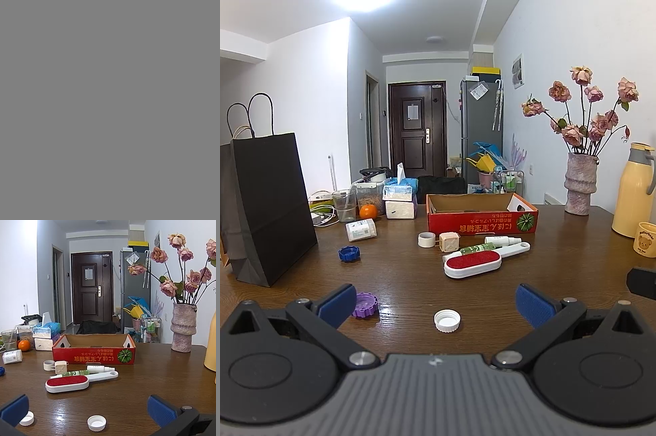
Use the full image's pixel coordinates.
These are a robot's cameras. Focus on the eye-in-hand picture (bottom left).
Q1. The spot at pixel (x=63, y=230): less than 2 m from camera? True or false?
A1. False.

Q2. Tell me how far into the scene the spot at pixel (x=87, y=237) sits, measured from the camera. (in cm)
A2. 469.9 cm.

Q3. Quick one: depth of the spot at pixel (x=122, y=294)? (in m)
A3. 3.458 m.

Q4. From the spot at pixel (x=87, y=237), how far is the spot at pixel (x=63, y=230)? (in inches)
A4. 27.5 in.

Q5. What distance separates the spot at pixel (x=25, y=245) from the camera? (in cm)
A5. 281.8 cm.

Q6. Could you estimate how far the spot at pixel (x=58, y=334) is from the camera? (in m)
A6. 0.952 m.

